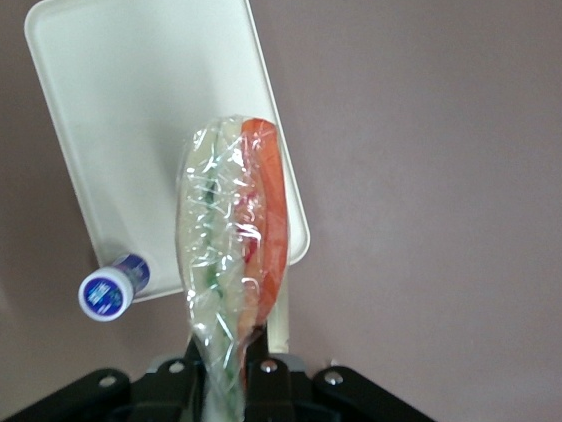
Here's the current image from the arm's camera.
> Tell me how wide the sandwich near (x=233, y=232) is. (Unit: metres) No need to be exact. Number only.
0.04
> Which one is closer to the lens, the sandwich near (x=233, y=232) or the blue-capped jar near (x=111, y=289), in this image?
sandwich
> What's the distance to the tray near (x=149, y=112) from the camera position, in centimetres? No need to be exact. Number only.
46
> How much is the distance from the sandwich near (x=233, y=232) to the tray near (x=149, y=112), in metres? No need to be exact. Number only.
0.37
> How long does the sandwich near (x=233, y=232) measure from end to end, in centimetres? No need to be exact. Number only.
10
